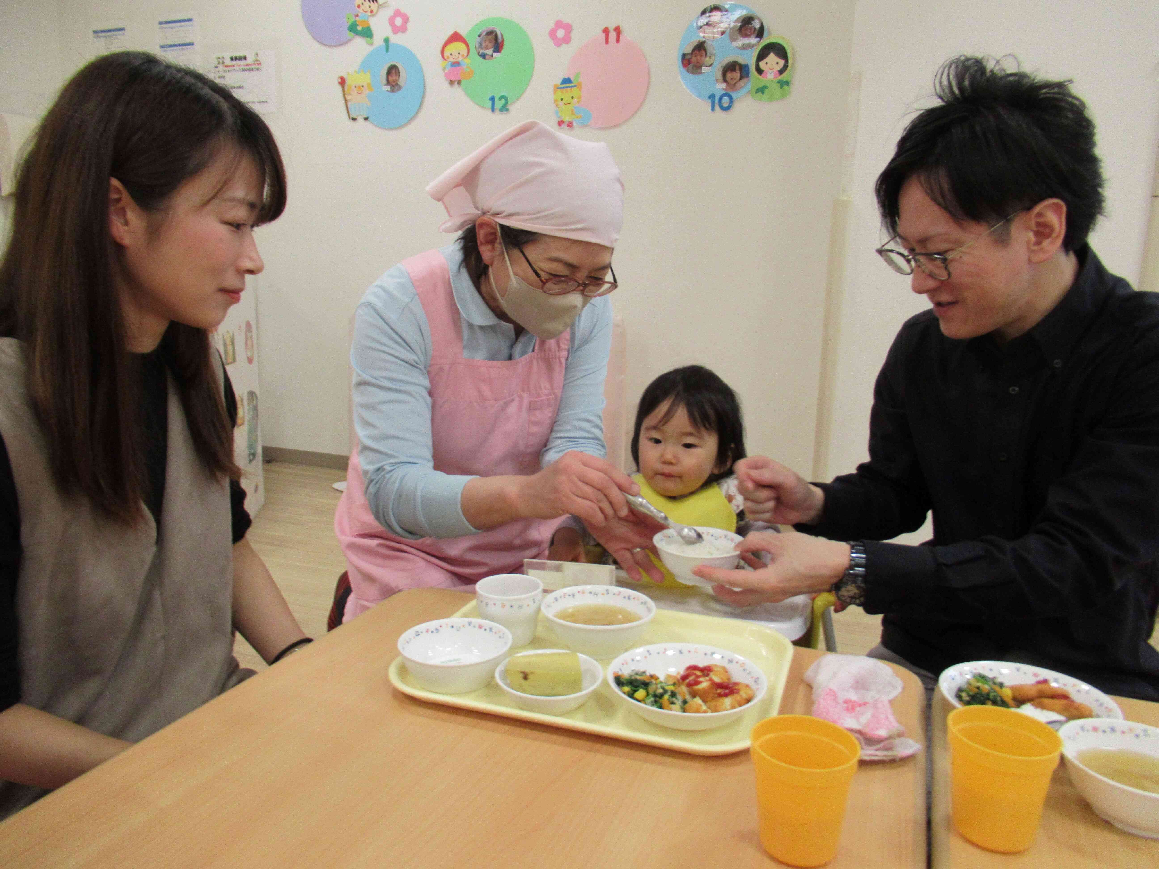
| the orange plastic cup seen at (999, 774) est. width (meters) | 0.07 |
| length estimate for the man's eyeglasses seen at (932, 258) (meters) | 0.15 |
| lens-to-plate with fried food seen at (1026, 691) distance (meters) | 0.83 |
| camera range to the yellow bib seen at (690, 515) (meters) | 1.40 |
